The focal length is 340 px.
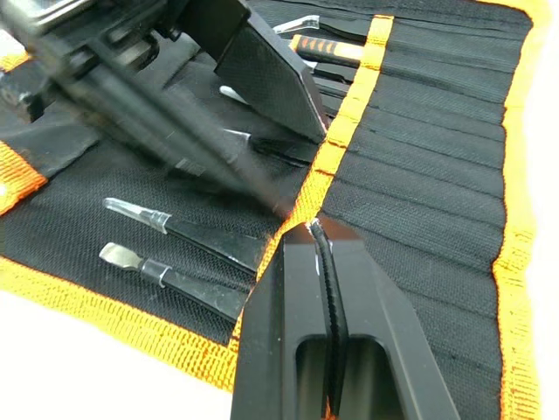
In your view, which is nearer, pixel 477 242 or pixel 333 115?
pixel 477 242

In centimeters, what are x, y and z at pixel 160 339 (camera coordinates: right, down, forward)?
(-3.4, 3.7, 9.6)

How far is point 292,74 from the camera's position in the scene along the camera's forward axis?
0.401 ft

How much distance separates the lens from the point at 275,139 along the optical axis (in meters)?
0.14

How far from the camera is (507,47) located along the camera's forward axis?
18.1 cm

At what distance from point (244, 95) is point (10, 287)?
10.3 centimetres

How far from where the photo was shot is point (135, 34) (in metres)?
0.11

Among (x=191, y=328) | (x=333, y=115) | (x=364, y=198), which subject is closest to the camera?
(x=191, y=328)

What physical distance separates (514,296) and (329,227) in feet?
0.20

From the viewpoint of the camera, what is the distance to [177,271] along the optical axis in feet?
0.35

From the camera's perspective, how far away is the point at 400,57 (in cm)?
17.2

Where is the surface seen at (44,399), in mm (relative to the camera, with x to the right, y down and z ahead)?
(-63, 51, 91)

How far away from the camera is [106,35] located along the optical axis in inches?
3.85

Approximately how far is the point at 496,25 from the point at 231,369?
0.23 m

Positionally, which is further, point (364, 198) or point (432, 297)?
point (364, 198)

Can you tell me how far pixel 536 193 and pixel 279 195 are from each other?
3.58 inches

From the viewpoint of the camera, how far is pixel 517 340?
9.1 centimetres

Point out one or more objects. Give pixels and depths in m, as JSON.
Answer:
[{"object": "roll", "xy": [419, 175], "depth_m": 0.125}]
